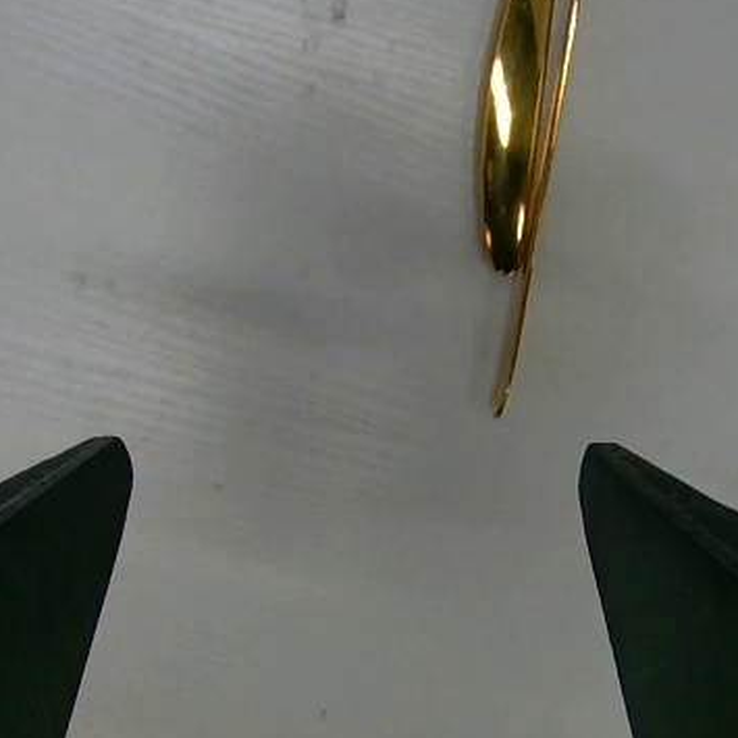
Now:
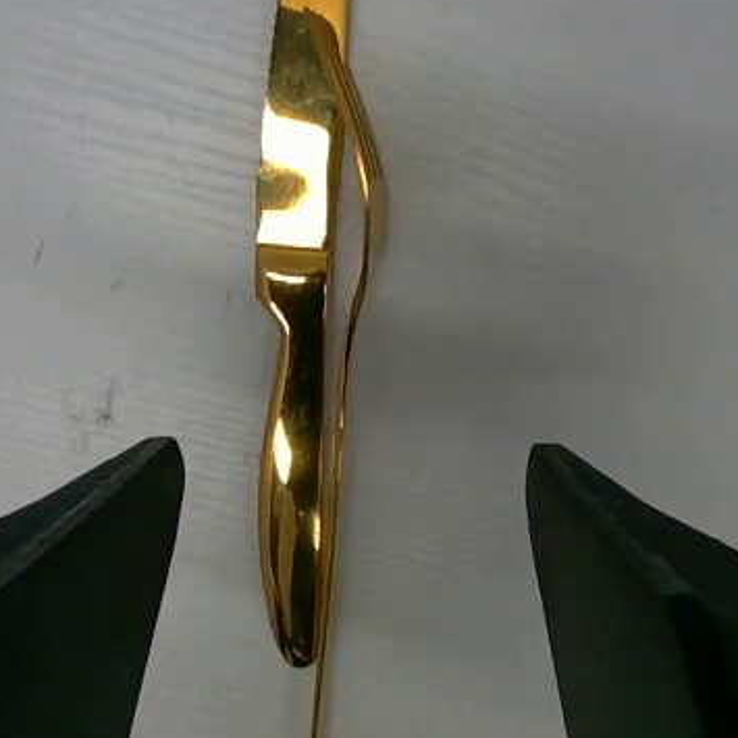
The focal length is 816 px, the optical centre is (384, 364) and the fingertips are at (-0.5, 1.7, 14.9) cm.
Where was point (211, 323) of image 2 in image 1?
out of view
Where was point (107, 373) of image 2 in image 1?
out of view
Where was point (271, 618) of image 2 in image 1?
[478, 231]
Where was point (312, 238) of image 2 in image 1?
out of view
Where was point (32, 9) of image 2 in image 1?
out of view
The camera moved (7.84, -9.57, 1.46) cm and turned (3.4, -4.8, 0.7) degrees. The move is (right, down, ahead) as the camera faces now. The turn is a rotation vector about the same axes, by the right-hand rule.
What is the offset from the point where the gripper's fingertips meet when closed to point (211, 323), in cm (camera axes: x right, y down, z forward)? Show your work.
Same point in image 1: out of view, so can't triangulate
Depth ≈ 20.7 cm
Right of the camera = (x − centre x) × depth / focal length = (211 − 384) × 20.7 / 816 = -4.4 cm
Down from the camera = (y − centre y) × depth / focal length = (323 − 364) × 20.7 / 816 = -1.0 cm
From the fingertips = (right, down, depth) − fingertips = (-4.4, -1.0, 20.7) − (-0.5, 1.7, 14.9) = (-3.9, -2.7, 5.8) cm
Would the fingertips close on that exact spot? no
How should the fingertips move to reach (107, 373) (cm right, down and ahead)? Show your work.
Same point in image 1: out of view, so can't triangulate
Depth ≈ 21.0 cm
Right of the camera = (x − centre x) × depth / focal length = (107 − 384) × 21.0 / 816 = -7.1 cm
Down from the camera = (y − centre y) × depth / focal length = (373 − 364) × 21.0 / 816 = 0.2 cm
From the fingertips = (right, down, depth) − fingertips = (-7.1, 0.2, 21.0) − (-0.5, 1.7, 14.9) = (-6.6, -1.5, 6.1) cm
Would the fingertips close on that exact spot? no
